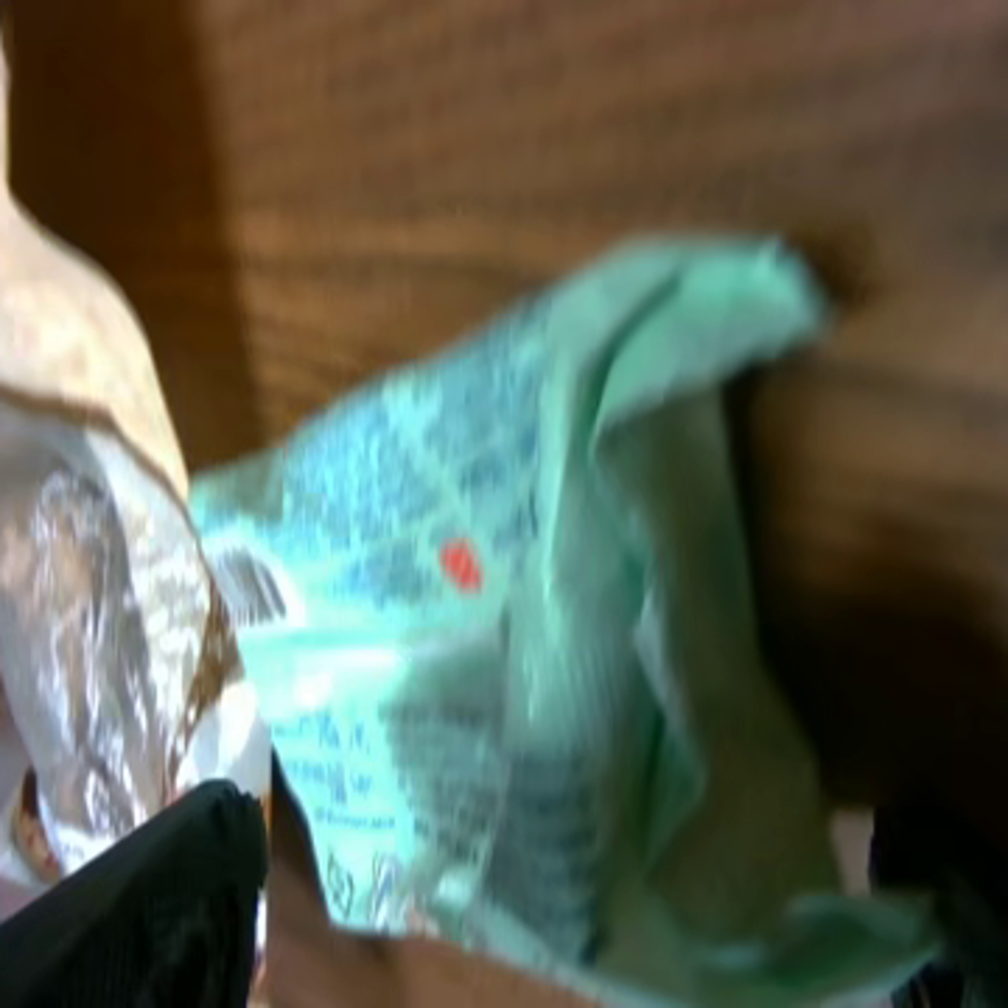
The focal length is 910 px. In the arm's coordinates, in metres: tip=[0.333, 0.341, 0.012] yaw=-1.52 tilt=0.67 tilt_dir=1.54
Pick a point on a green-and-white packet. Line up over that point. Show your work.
Green-and-white packet: pixel (474, 547)
Spot straight below the gripper: (586, 833)
Gap right in the image ≈ -0.022 m
Gap up in the image ≈ 0.024 m
Image right, in the arm's axes = (cos(yaw), sin(yaw)) = (cos(-1.52), sin(-1.52)) = (0.051, -0.999)
Image up, in the arm's axes = (-sin(yaw), cos(yaw)) = (0.999, 0.051)
Move = gap right × image right + gap up × image up = -0.022 × (0.051, -0.999) + 0.024 × (0.999, 0.051) = (0.023, 0.023) m
New position = tip + move = (0.333, 0.341) + (0.023, 0.023) = (0.356, 0.364) m
Distance to move = √(0.023² + 0.023²) = 0.033 m
Lined up already (within 0.02 m)? 0.033 ≥ 0.02, so no
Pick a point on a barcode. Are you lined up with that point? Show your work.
Barcode: pixel (245, 578)
Spot straight below the gripper: (586, 833)
Gap right in the image ≈ -0.071 m
Gap up in the image ≈ 0.006 m
Image right, in the arm's axes = (cos(yaw), sin(yaw)) = (cos(-1.52), sin(-1.52)) = (0.051, -0.999)
Image up, in the arm's axes = (-sin(yaw), cos(yaw)) = (0.999, 0.051)
Move = gap right × image right + gap up × image up = -0.071 × (0.051, -0.999) + 0.006 × (0.999, 0.051) = (0.002, 0.071) m
New position = tip + move = (0.333, 0.341) + (0.002, 0.071) = (0.335, 0.412) m
Distance to move = √(0.002² + 0.071²) = 0.071 m
Lined up (within 0.02 m)? 0.071 ≥ 0.02, so no
